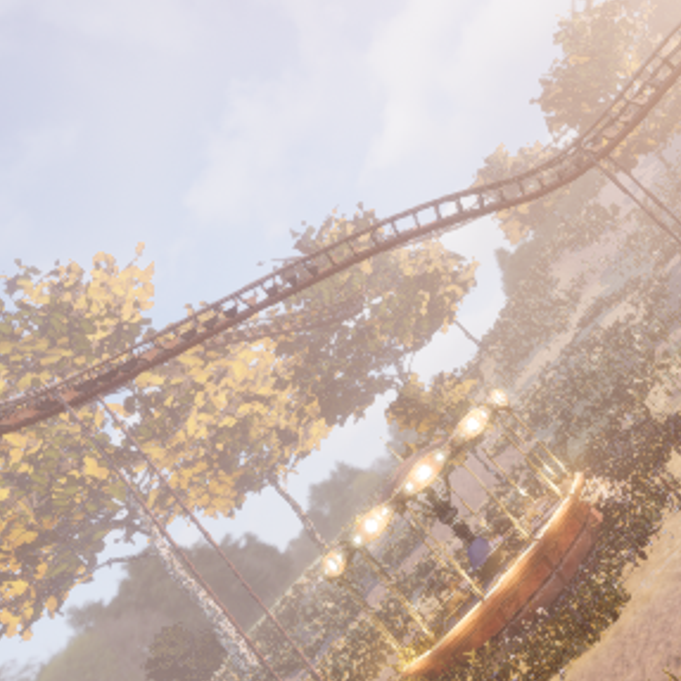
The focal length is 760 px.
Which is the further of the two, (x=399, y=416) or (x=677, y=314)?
(x=399, y=416)

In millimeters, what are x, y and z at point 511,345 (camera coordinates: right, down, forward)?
(15231, 217, 66389)

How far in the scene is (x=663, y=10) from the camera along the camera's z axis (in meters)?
68.1

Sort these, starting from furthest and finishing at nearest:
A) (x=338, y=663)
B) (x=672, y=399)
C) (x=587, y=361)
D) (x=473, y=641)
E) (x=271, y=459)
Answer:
1. (x=271, y=459)
2. (x=587, y=361)
3. (x=338, y=663)
4. (x=672, y=399)
5. (x=473, y=641)

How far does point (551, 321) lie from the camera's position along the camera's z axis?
63.1 m

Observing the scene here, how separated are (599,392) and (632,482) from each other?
1646 centimetres

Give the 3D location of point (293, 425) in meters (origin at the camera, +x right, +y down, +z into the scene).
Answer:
(-3.07, 6.10, 64.74)

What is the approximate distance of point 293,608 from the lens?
62.6 meters

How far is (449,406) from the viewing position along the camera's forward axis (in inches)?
1611

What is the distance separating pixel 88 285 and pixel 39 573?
2029 centimetres

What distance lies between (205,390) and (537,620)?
4120 centimetres

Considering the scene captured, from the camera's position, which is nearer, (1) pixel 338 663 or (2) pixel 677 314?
(1) pixel 338 663

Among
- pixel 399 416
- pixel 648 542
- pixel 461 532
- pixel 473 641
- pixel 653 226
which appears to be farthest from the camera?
pixel 653 226

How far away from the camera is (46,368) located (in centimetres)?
5839

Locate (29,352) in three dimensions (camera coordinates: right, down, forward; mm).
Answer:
(-19643, -32, 56206)

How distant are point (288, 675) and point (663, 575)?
1535 inches

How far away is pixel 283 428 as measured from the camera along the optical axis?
64.7 metres

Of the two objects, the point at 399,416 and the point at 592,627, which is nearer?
the point at 592,627

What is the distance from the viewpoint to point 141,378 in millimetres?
54549

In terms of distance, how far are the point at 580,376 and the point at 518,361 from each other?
1793cm

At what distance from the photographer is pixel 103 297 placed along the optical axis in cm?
6317

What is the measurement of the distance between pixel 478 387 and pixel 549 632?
5087 centimetres

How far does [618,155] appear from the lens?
47144 mm
